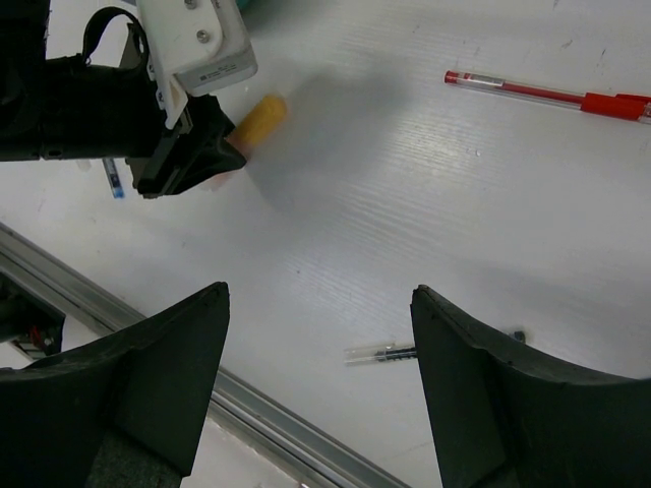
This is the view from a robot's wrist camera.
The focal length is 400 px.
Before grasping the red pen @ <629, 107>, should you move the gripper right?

Yep

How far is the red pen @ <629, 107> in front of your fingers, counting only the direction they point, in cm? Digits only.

11.8

